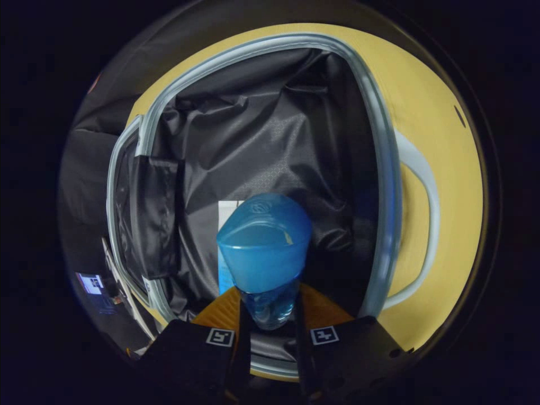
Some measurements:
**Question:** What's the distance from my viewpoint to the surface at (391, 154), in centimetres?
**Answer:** 9.4 cm

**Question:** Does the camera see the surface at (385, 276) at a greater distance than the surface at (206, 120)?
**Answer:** No

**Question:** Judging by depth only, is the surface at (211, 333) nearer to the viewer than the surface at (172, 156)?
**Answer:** Yes

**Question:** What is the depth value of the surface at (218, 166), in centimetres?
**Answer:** 19.7 cm

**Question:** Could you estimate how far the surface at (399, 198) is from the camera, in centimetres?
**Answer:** 9.3 cm

